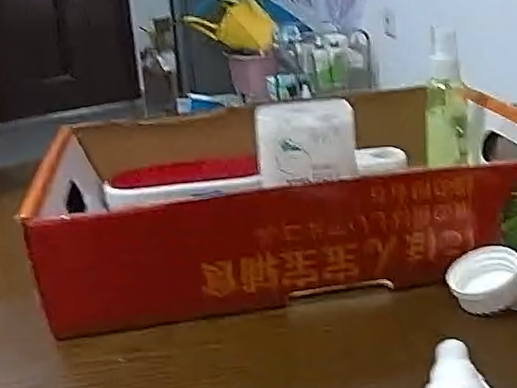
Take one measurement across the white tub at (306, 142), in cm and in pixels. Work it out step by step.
Real size ~ 6.3 cm
Edges: (256, 146), (355, 136)
Size in pixels = sqrt((355 - 256)**2 + (146 - 136)**2) = 100 px
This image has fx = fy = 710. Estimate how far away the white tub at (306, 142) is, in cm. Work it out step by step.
Depth = focal length * real size / size in pixels = 710 * 6.3 / 100 = 44.7 cm
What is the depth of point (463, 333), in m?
0.344
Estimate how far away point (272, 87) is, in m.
2.532
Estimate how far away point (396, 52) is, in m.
1.925
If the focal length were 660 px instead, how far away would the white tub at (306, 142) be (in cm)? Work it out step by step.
Depth = focal length * real size / size in pixels = 660 * 6.3 / 100 = 41.6 cm
